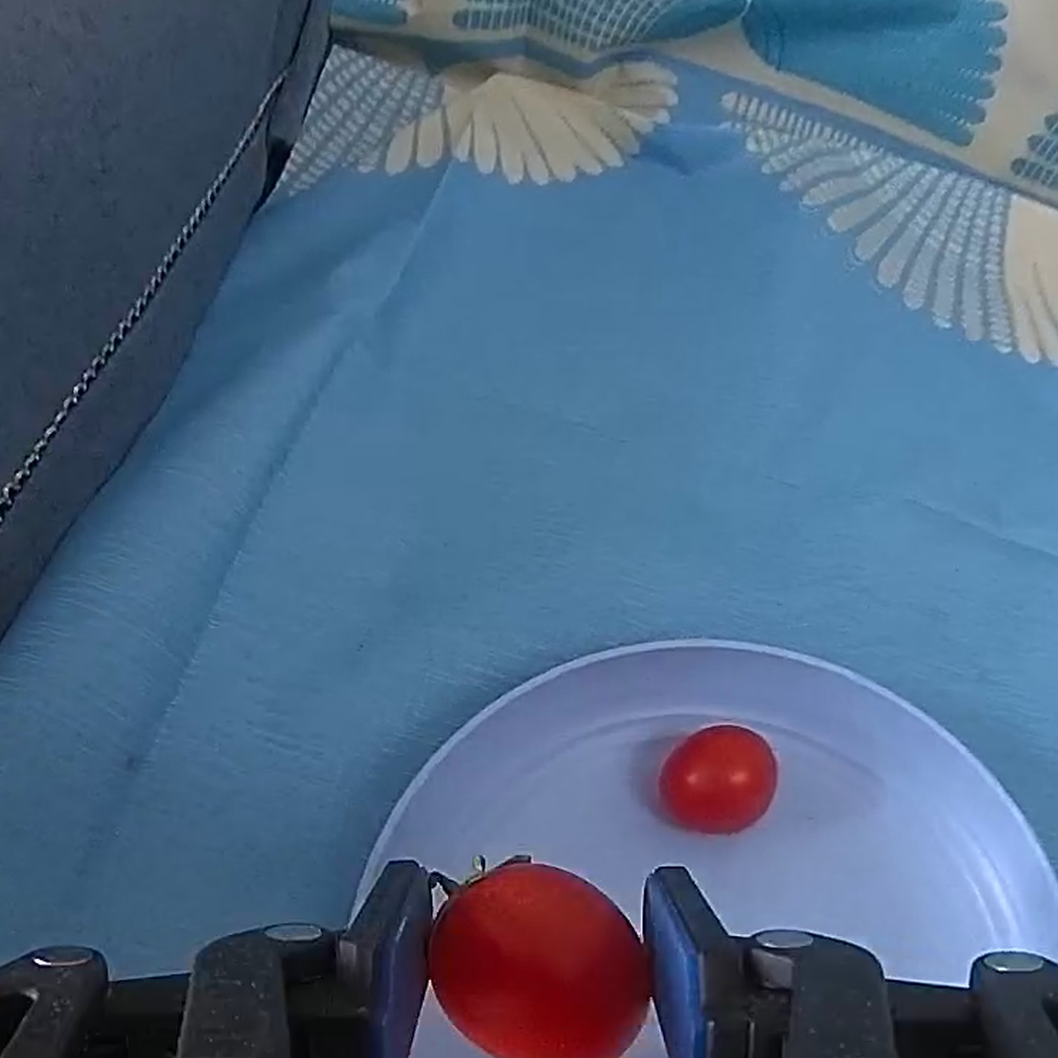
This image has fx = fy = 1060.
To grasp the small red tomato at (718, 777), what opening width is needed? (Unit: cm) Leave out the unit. 3.1
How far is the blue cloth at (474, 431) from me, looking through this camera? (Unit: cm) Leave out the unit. 35.0
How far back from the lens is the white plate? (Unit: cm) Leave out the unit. 28.9
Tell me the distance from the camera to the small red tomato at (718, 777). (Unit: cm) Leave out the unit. 27.2
